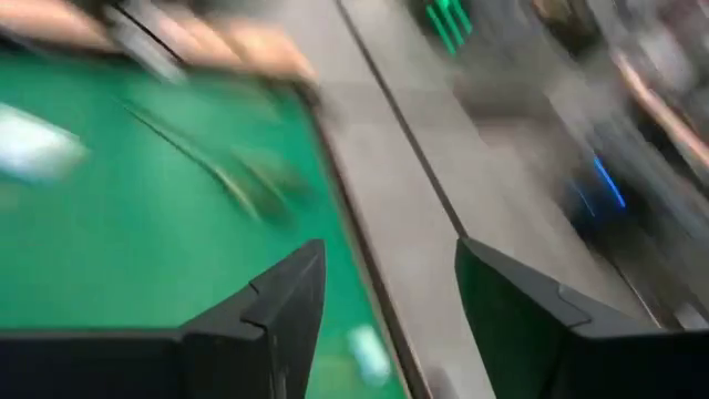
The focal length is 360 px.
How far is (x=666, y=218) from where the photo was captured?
7.435 feet

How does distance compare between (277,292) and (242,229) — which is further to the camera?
(242,229)

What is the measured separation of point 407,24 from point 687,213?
2.652 m

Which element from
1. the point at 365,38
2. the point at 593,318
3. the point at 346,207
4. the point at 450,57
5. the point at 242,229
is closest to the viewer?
the point at 593,318

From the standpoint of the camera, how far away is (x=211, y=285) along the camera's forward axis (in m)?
0.511

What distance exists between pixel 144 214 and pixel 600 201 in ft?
9.182

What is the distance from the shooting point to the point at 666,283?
2.394m

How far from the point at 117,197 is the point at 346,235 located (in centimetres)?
36.6

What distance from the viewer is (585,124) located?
8.853ft

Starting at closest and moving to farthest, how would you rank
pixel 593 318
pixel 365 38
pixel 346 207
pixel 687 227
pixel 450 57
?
pixel 593 318
pixel 346 207
pixel 687 227
pixel 365 38
pixel 450 57

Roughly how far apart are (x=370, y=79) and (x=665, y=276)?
239.2 centimetres

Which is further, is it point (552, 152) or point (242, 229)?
point (552, 152)

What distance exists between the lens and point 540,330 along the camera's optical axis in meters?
0.067

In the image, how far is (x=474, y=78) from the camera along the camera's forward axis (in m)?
3.406

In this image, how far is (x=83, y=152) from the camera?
543 millimetres

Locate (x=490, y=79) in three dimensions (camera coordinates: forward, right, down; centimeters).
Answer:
(353.0, 135.1, -115.2)

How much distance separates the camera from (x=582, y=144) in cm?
279.8

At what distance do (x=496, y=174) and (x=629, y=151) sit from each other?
93.1 centimetres

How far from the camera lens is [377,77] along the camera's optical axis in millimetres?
2625

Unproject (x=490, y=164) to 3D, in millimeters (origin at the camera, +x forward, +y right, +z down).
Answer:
(2626, 1003, -233)

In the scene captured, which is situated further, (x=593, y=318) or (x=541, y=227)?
(x=541, y=227)

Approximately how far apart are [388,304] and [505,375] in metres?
0.544

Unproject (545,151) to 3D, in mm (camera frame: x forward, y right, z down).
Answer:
(3000, 1612, -378)
